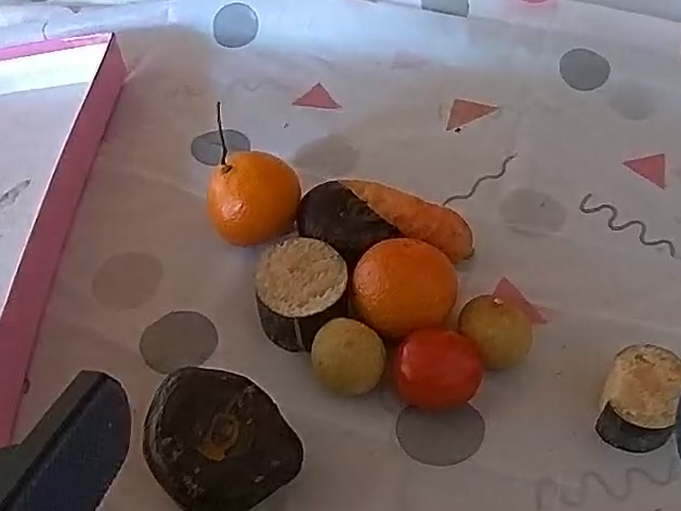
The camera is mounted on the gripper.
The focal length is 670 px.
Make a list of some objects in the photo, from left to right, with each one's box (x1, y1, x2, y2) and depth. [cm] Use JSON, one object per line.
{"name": "orange fruit", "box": [207, 150, 302, 246], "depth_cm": 26.5}
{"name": "cut eggplant piece", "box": [254, 237, 349, 352], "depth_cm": 23.6}
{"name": "cut eggplant piece", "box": [297, 180, 402, 266], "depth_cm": 26.9}
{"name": "small green-yellow fruit", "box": [310, 318, 385, 396], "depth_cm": 21.9}
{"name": "orange carrot", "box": [342, 180, 473, 264], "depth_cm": 26.6}
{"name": "orange fruit", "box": [351, 237, 458, 339], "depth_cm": 23.4}
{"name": "red tomato", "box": [392, 329, 484, 410], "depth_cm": 21.7}
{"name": "small green-yellow fruit", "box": [457, 294, 534, 370], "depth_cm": 23.0}

